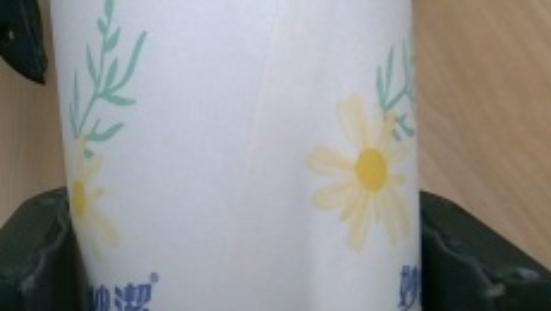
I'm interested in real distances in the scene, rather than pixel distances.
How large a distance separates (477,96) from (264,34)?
22.2 centimetres

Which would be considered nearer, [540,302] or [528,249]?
[540,302]

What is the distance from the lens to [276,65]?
0.071 m

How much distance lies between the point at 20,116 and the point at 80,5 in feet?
0.718

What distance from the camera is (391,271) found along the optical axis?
7.7cm

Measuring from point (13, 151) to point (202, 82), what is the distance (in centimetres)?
21.8

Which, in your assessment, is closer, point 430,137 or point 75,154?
point 75,154

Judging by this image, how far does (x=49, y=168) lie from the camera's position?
242 mm

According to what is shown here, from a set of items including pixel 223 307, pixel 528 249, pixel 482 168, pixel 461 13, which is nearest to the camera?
pixel 223 307

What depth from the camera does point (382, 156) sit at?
7.6 cm

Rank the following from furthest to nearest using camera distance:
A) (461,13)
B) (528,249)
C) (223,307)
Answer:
1. (461,13)
2. (528,249)
3. (223,307)

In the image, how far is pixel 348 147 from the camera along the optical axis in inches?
2.89

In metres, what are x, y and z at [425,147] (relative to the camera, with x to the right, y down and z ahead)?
(0.066, -0.003, 0.250)

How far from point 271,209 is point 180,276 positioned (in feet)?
0.050

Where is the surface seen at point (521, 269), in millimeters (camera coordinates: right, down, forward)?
(32, 15, 73)

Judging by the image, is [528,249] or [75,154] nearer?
[75,154]

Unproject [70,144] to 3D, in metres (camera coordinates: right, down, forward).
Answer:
(-0.032, -0.002, 0.077)

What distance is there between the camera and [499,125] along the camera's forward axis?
0.258m

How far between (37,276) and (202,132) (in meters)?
0.029

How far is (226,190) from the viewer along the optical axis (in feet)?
0.227

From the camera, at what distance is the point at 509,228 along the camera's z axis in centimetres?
22.4

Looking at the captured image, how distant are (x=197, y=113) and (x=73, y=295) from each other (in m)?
0.036

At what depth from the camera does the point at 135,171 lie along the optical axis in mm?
70
